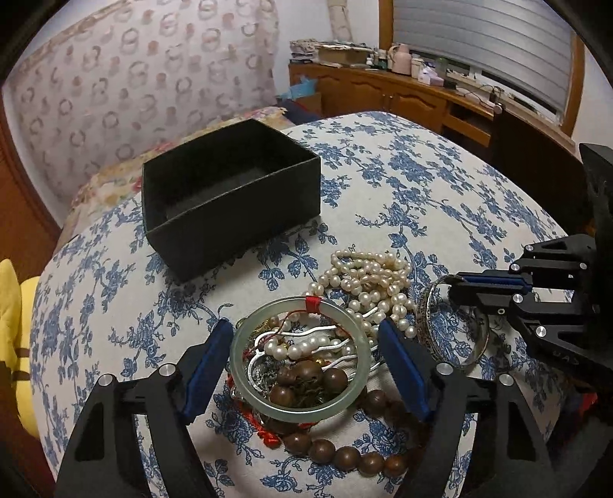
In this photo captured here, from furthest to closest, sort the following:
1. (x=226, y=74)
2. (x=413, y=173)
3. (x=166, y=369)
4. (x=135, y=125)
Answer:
(x=226, y=74) → (x=135, y=125) → (x=413, y=173) → (x=166, y=369)

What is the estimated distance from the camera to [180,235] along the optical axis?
131 millimetres

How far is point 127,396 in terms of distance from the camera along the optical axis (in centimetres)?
5.2

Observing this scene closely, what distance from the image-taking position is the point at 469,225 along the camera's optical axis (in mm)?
191

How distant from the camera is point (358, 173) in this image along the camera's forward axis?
9.48 inches

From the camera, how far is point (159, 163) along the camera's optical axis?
7.46 inches

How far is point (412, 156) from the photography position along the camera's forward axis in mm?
269

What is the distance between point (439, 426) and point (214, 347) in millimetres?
88

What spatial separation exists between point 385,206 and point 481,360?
0.156m

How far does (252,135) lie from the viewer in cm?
22.5

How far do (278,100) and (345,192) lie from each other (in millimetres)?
1961

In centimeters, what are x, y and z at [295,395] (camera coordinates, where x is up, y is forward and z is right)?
(-6.1, 9.5, -0.5)

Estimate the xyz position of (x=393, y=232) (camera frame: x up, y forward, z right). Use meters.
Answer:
(0.023, 0.187, 0.073)

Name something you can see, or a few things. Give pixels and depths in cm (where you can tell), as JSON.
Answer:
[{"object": "wooden sideboard", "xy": [421, 100], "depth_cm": 97.4}, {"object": "empty black box", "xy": [229, 214], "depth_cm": 14.4}, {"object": "yellow soft toy", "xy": [12, 329]}, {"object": "pale green jade bangle", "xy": [249, 390]}]

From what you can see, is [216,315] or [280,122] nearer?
[216,315]

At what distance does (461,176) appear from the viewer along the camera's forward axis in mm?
246

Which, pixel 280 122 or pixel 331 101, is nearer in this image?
pixel 280 122
